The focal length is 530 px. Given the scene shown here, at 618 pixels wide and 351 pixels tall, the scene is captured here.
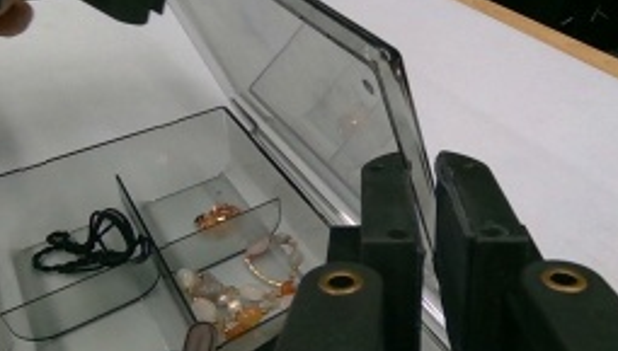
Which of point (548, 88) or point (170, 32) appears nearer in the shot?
point (548, 88)

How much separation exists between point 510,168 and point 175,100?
22.9 centimetres

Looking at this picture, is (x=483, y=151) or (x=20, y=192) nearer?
(x=20, y=192)

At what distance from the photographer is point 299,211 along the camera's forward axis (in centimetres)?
24.2

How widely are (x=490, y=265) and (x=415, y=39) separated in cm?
39.5

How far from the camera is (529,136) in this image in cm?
33.4

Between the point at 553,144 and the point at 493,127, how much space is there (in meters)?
0.041

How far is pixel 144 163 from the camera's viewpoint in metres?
0.279

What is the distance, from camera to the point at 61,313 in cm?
23.0

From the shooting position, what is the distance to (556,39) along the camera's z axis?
1.549 feet

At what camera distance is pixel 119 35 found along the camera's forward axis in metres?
0.451

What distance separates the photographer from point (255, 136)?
266 mm

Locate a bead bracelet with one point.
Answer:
(258, 269)

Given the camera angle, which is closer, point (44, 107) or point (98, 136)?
point (98, 136)

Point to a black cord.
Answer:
(88,238)

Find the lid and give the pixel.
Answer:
[289, 61]

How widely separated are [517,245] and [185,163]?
0.785ft

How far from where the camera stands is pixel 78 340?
23.4 centimetres

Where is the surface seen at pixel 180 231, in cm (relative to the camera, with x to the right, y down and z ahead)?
(-6.4, 2.8, 27.9)

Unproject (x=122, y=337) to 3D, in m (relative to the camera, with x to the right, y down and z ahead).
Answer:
(-0.077, 0.068, 0.233)
